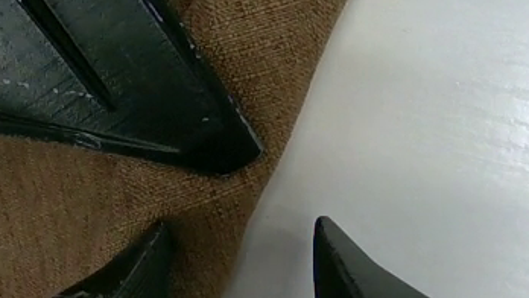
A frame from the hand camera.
(1) remaining gripper advance to the cloth near (22,216)?
Solution: 0.032 m
(2) gripper to the cloth near (22,216): go left or go right?
Solution: left
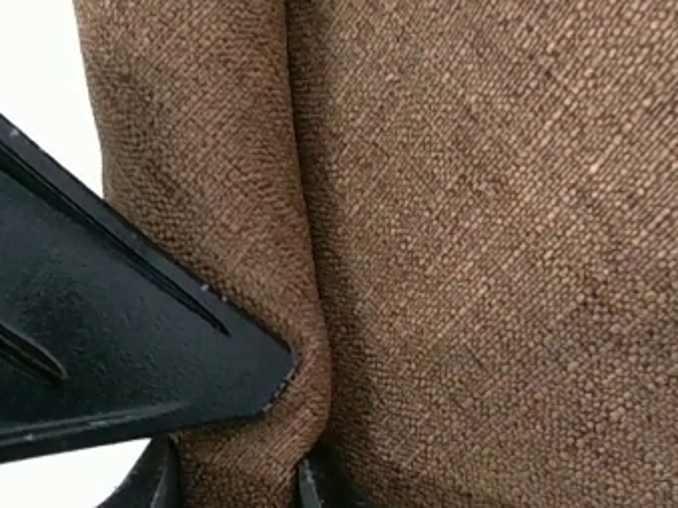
(3) gripper to the napkin near (578,161): go left or go right?
Solution: right
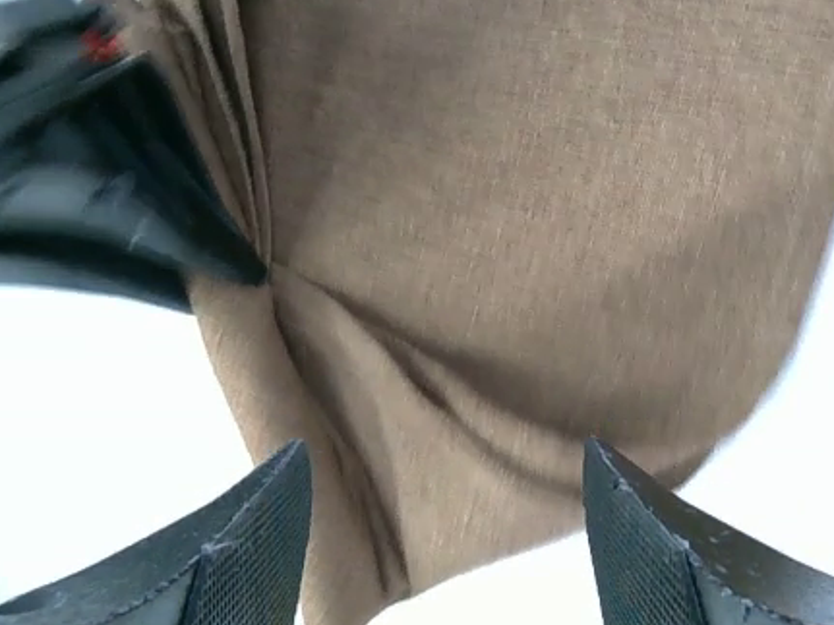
(4) gripper to the creased napkin near (571,186): go left or go right?
Solution: right
